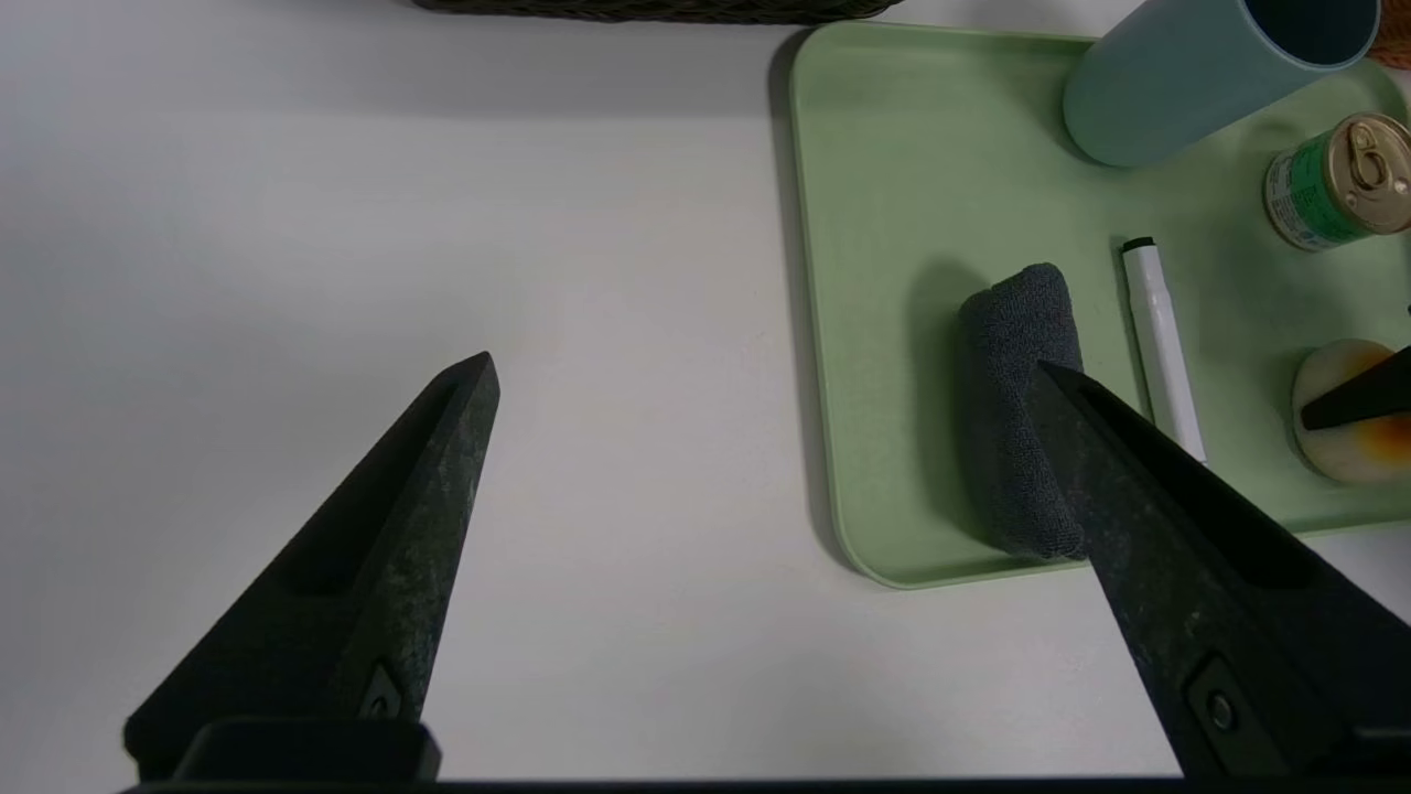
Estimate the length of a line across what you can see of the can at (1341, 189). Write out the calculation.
Real size: about 6.0 cm
Edges: (1328, 130), (1353, 242)
Apparent size = sqrt((1353 - 1328)^2 + (242 - 130)^2) = 115 px
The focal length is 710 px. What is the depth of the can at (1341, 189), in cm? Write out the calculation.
Distance = focal length * real size / apparent size = 710 * 6.0 / 115 = 37.0 cm
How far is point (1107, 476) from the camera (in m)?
0.10
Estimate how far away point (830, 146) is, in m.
0.34
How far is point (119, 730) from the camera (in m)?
0.25
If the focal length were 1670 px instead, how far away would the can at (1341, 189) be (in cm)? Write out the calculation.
Distance = focal length * real size / apparent size = 1670 * 6.0 / 115 = 87.1 cm
